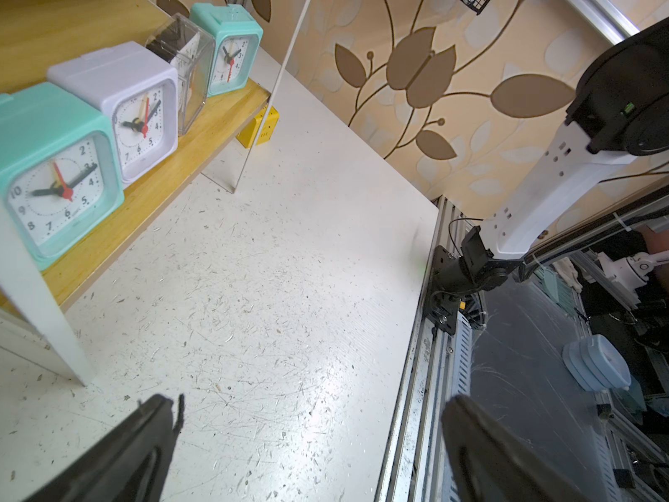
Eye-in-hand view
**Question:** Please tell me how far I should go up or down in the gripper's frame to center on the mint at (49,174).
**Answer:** For the arm to point straight at the mint at (49,174), its up/down shift in the tool frame is 60 mm up.

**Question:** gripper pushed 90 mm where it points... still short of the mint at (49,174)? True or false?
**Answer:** false

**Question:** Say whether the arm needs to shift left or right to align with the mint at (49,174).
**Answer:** For alignment with the mint at (49,174), the direction of travel is left.

